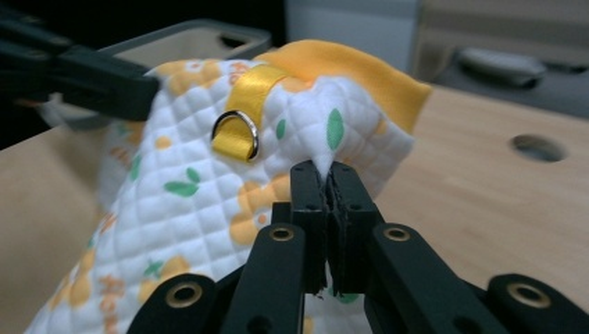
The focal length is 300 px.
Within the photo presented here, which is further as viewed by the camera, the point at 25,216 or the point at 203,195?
the point at 25,216

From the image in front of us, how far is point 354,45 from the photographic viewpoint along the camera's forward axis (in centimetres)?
141.2

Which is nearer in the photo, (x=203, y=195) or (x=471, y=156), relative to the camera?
(x=203, y=195)

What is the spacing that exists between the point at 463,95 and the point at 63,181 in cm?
52.3

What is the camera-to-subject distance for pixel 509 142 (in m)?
0.34

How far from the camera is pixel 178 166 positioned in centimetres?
12.9

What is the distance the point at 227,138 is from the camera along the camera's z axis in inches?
5.15

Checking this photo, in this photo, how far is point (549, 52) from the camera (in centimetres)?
108.3

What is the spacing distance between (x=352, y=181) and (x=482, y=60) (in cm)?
189.4

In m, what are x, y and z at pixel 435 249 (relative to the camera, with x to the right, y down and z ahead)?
(0.114, 0.067, 0.242)

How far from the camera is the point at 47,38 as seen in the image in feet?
0.45

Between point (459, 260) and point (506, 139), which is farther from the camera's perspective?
point (506, 139)

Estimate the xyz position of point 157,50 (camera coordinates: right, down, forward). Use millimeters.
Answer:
(-216, -183, 476)

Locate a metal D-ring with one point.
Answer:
(236,131)

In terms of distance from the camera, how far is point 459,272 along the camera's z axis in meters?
0.23

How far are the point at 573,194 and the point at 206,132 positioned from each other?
326mm

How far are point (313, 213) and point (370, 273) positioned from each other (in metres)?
0.02

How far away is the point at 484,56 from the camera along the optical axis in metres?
1.61
